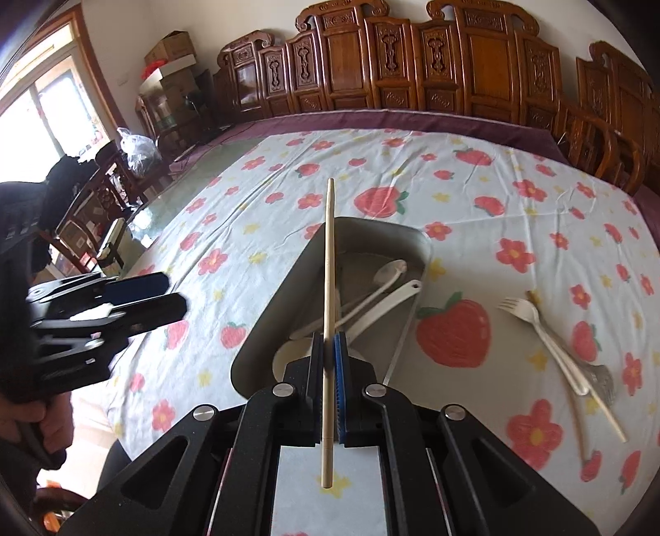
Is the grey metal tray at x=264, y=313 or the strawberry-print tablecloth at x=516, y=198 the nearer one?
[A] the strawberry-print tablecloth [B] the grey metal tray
B
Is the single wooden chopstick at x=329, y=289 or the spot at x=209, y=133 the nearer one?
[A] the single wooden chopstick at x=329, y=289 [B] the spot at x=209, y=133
A
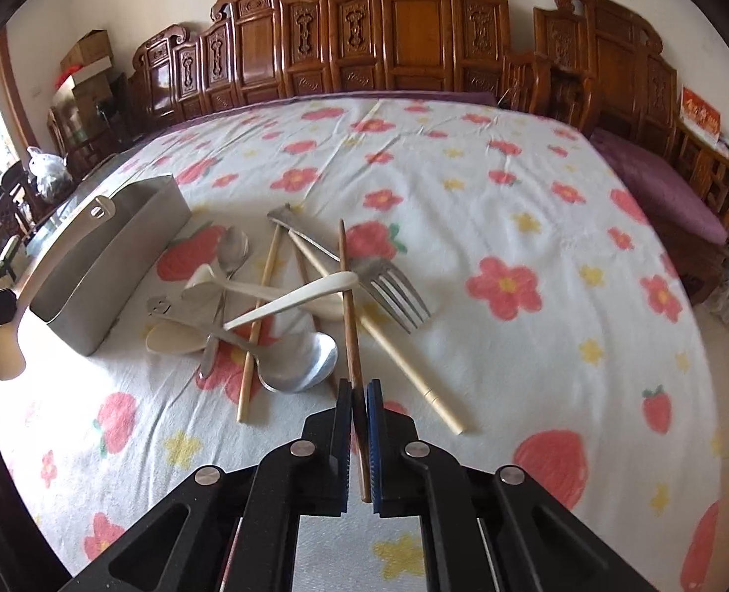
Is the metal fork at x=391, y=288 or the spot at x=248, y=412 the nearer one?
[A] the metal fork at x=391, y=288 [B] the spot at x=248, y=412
B
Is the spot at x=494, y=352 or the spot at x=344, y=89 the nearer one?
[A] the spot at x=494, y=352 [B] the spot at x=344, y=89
A
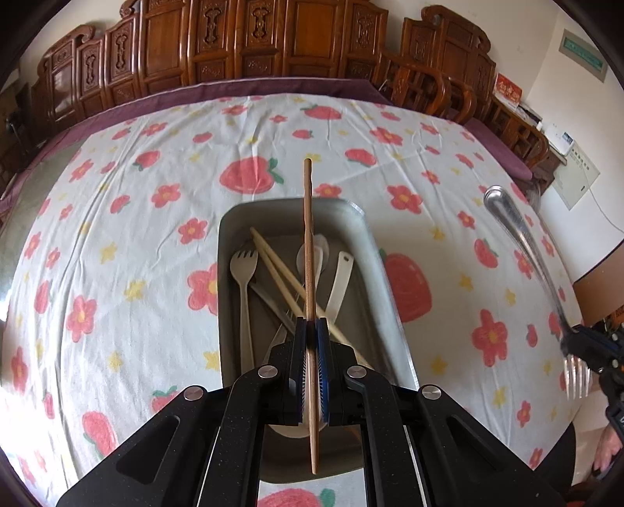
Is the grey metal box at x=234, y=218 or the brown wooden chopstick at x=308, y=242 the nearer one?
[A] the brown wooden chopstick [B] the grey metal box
A
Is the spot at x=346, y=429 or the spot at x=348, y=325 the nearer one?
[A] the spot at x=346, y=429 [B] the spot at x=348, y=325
A
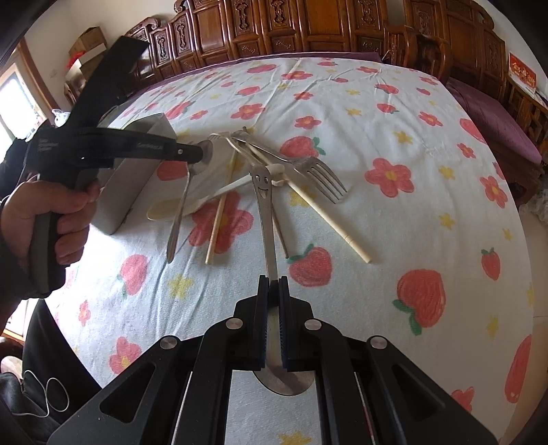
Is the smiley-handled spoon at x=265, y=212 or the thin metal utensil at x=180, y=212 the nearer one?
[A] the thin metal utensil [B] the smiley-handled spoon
B
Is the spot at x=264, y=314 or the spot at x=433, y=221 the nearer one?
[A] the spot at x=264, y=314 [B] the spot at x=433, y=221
A
